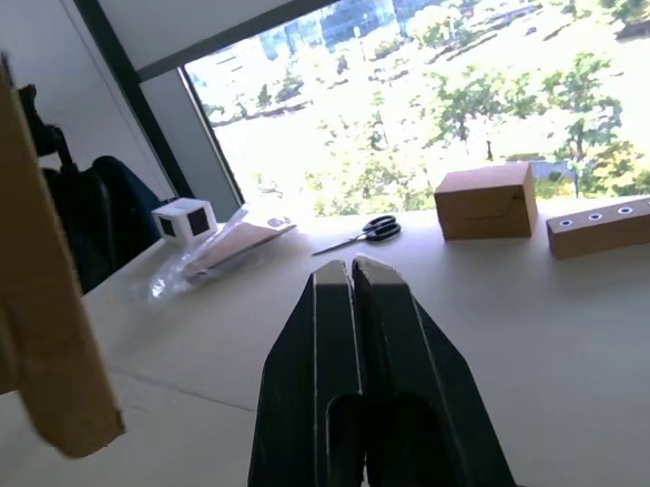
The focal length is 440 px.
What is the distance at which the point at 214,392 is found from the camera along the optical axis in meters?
0.442

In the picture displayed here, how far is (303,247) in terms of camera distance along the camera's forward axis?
26.56 inches

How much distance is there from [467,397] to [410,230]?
0.546 m

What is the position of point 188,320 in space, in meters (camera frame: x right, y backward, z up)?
(-0.190, -0.597, -0.106)

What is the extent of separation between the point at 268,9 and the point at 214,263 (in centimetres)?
56.7

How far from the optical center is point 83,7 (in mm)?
1049

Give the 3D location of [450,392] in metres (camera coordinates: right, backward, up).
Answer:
(0.018, -0.063, -0.022)

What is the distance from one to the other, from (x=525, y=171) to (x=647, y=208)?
119 mm

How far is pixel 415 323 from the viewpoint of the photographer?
2.79 inches

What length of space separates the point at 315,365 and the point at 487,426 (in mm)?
26

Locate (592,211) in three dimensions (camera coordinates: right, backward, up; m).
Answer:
(0.261, -0.423, 0.031)

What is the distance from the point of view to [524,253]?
0.464 meters

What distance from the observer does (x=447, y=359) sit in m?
0.067

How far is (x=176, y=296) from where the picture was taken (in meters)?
0.666

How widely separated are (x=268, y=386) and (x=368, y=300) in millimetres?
24

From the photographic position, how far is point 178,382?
0.471m

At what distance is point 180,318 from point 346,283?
0.570 meters

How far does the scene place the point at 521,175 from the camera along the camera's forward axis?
46.8 centimetres
